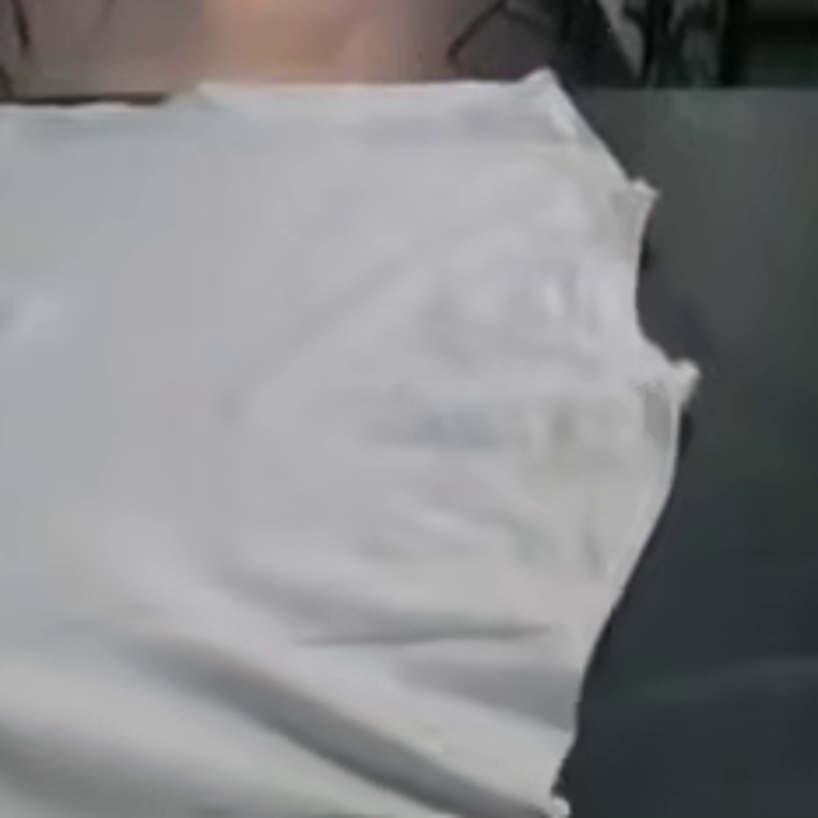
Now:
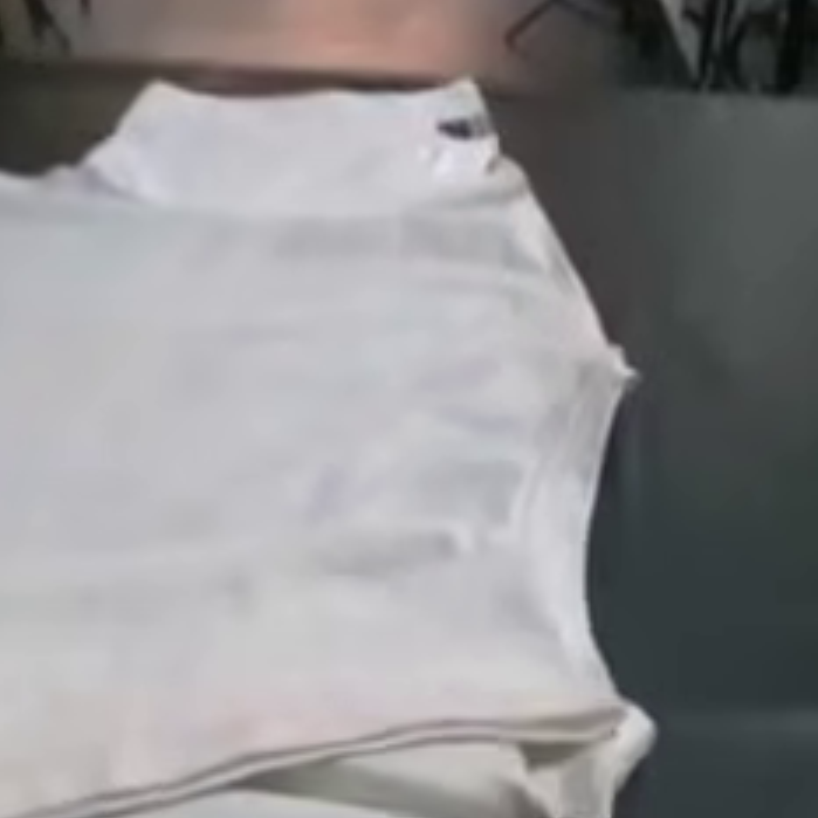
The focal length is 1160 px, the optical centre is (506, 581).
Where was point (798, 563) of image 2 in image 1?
[815, 520]
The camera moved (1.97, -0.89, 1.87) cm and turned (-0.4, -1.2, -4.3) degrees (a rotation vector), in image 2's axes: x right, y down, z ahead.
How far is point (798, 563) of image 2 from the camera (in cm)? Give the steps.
In image 1: (815, 520)
Lens distortion: small
Corrected for the turn = (815, 520) rotated by (0.4, 1.2, 4.3) degrees = (845, 536)
Disparity in x = 845 - 798 = 47 px
Pixels from centre = 845 - 506 = 339 px
Depth = (focal length * move right - pixels from centre * move ahead) / disparity = (1160 * 1.97 - 339 * 1.87) / 47 = (2285.2 - 633.93) / 47 = 1651.27 / 47 = 35.1 cm
